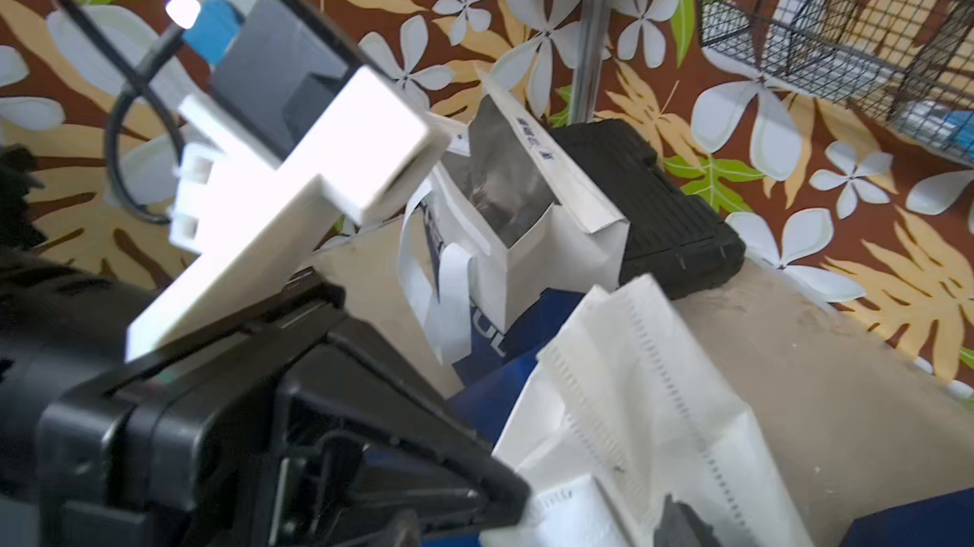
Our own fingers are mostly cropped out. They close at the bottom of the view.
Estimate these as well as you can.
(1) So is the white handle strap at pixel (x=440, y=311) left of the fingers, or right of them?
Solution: Left!
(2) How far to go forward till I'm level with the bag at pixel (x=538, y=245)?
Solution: 225 millimetres forward.
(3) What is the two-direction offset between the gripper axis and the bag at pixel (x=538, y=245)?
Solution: Move 5 millimetres left and 22 millimetres down.
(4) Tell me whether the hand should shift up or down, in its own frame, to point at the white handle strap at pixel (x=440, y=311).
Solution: Go down.
